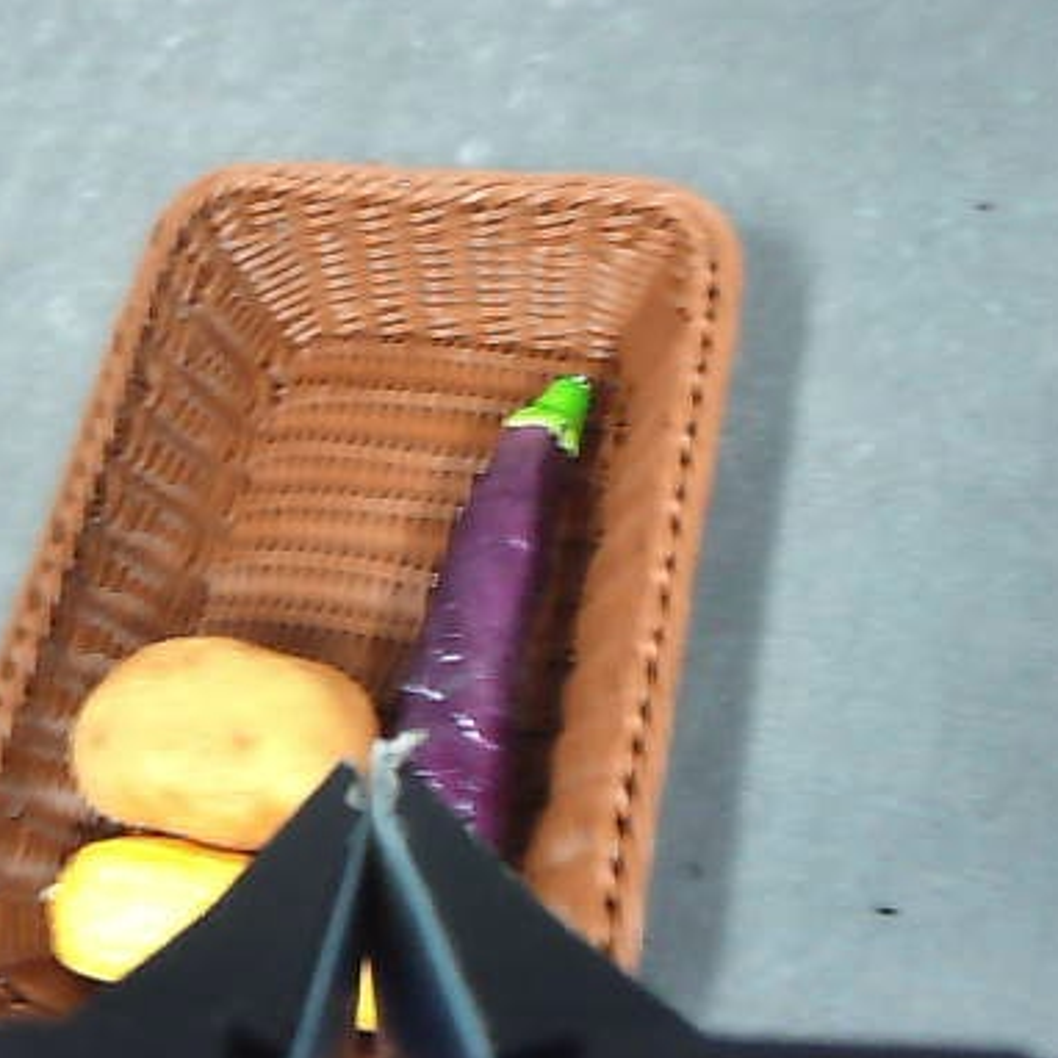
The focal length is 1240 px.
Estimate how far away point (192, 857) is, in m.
0.343
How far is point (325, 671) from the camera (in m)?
0.349
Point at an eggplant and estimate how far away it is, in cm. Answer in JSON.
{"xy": [461, 688], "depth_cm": 34.5}
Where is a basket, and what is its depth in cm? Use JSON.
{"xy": [330, 336], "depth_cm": 45.0}
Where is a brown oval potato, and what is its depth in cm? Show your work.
Position in the image: (209, 738)
Edge pixels: (198, 838), (247, 645)
Size in pixels = √((247 - 198)² + (838 - 645)²) = 199 px
Real size ≈ 5.4 cm
Depth = focal length · real size / size in pixels = 1240 · 5.4 / 199 = 33.6 cm
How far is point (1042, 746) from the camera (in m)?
0.360
